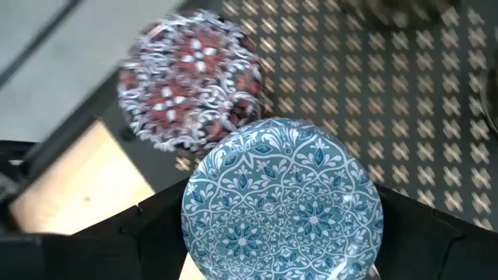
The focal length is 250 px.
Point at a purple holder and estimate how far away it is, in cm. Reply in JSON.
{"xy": [193, 80], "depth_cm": 9.9}
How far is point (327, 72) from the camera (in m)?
0.257
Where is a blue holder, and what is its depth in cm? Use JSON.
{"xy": [282, 200], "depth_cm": 7.5}
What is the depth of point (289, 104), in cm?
26.0
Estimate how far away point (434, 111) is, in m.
0.243
